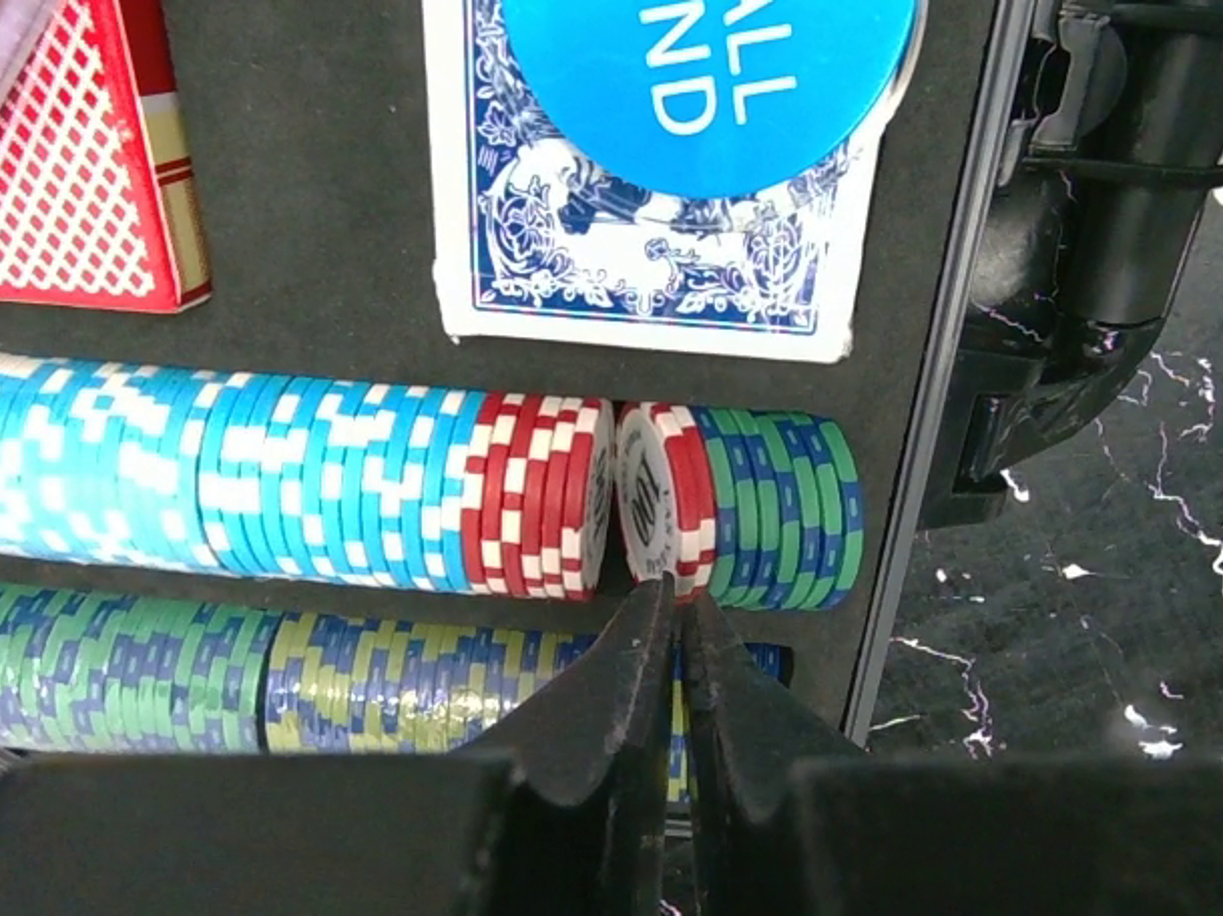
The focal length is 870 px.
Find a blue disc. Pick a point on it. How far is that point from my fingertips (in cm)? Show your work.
Where the fingertips would meet: at (673, 594), depth ≈ 14.9 cm
Blue disc: at (705, 95), depth ≈ 10.7 cm
Forward = object depth − fingertip depth = 10.7 − 14.9 = -4.2 cm
Right of the fingertips ≈ 0.5 cm
Down from the fingertips ≈ -6.6 cm
Distance = √(forward² + right² + down²) = √((-4.2)² + 0.5² + (-6.6)²) = 7.8 cm
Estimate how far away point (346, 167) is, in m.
0.133
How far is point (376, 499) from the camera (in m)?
0.144
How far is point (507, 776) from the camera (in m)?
0.038
